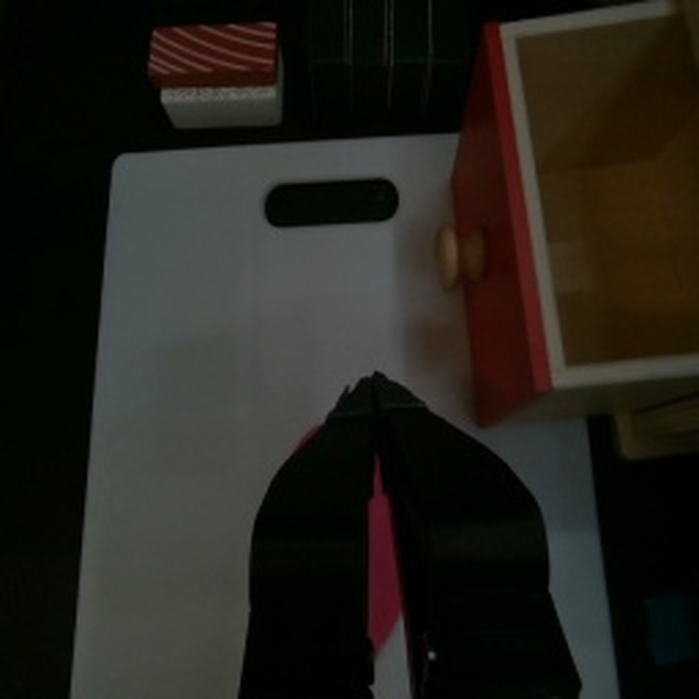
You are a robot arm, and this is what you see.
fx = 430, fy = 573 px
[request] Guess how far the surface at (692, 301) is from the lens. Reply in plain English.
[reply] About 22.5cm from the camera.
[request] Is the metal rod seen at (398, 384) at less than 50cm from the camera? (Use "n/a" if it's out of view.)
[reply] n/a
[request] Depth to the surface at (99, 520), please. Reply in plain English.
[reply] Estimated at 23.5cm.
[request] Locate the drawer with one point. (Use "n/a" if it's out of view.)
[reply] (615, 178)
